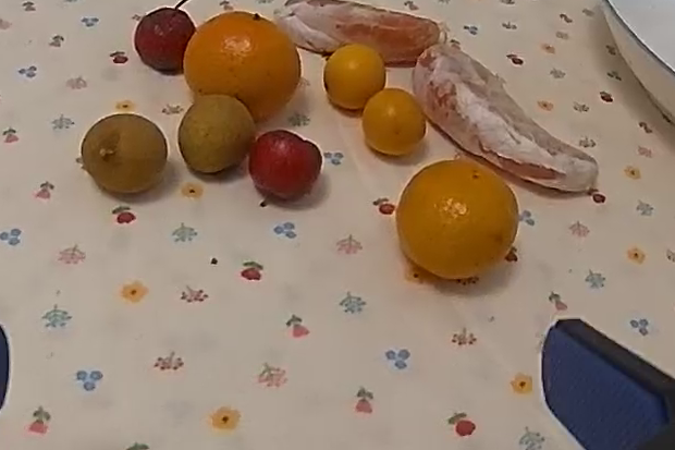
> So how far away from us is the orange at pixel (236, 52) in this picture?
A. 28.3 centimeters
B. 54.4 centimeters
A.
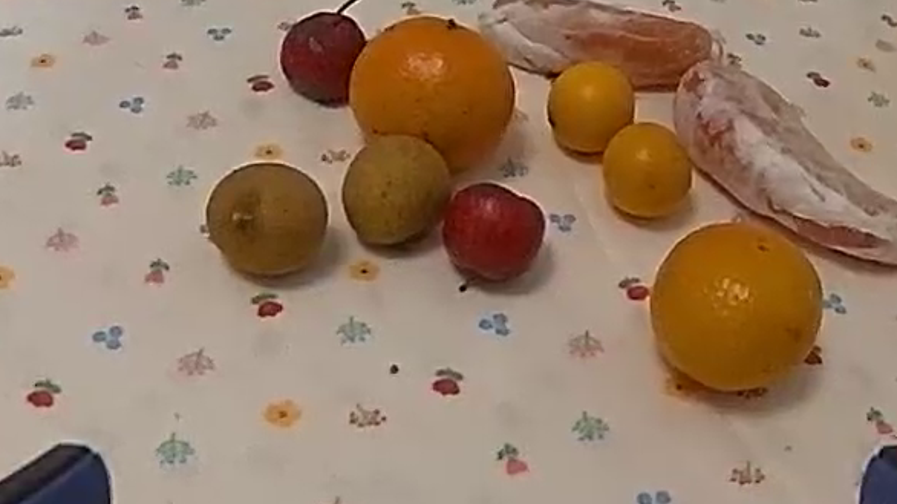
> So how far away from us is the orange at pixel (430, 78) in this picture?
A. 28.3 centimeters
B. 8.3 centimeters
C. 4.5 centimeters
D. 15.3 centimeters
A.
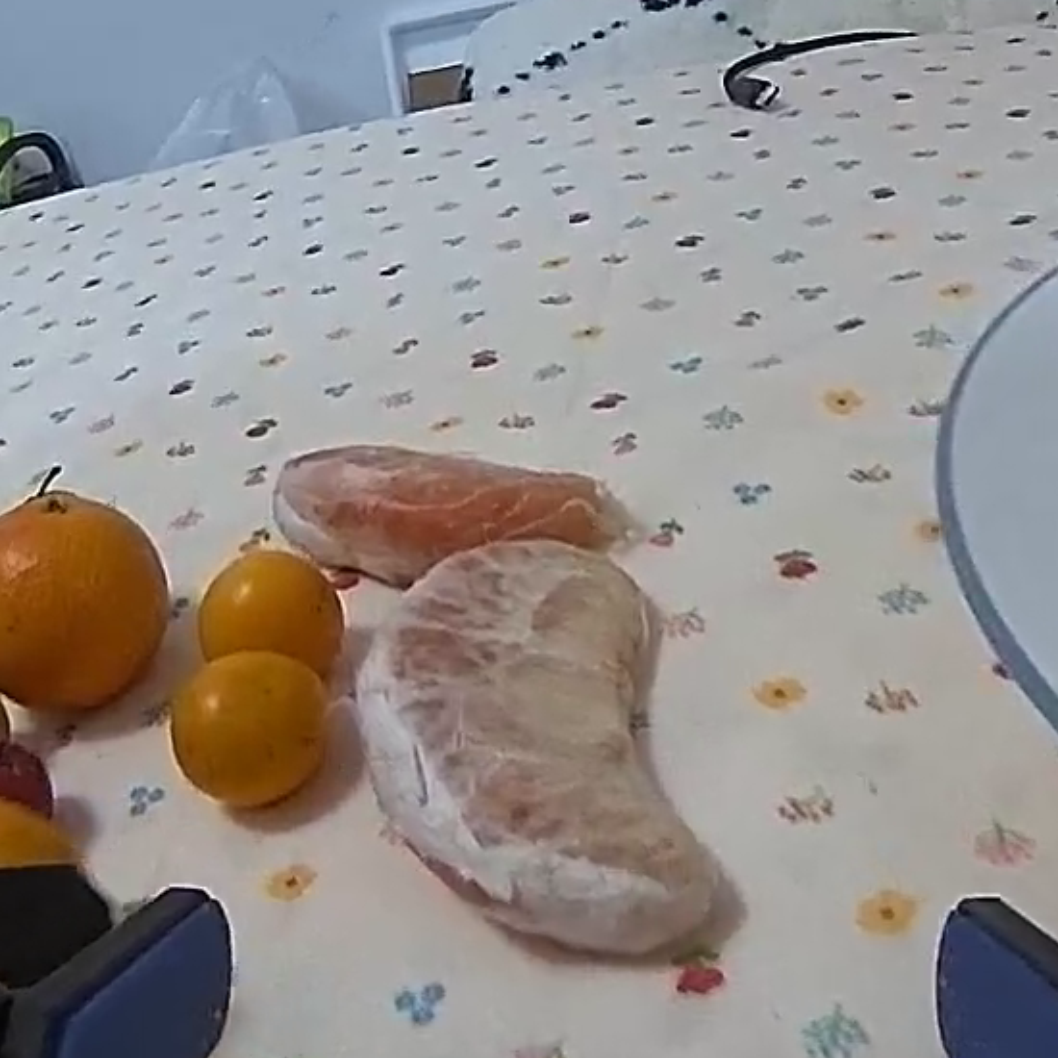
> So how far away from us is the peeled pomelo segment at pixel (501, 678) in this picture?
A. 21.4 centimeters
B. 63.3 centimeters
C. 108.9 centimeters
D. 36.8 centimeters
A.
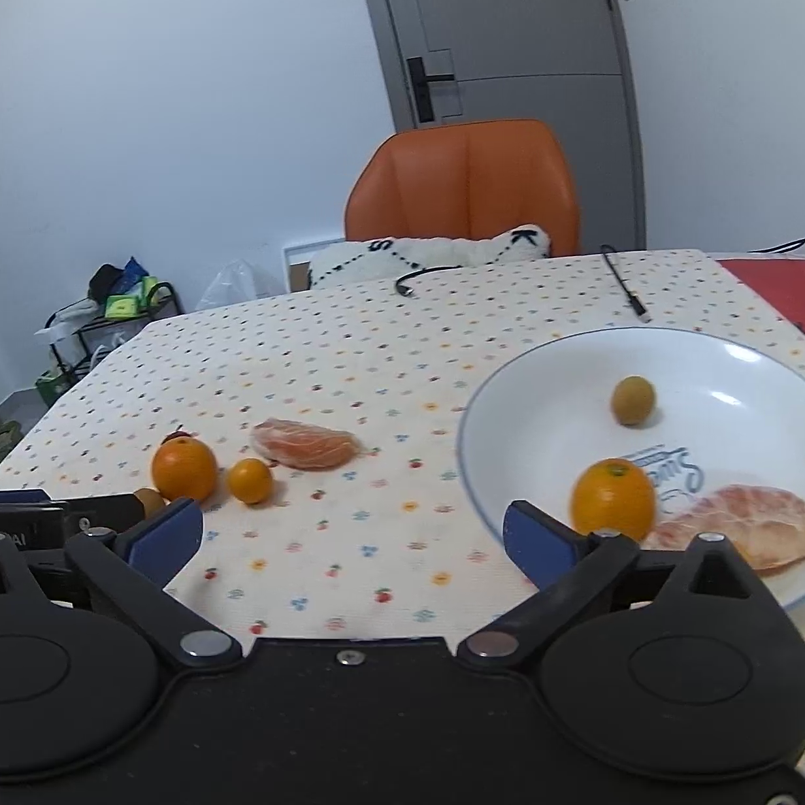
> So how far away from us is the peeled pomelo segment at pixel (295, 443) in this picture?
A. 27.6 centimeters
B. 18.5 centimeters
A.
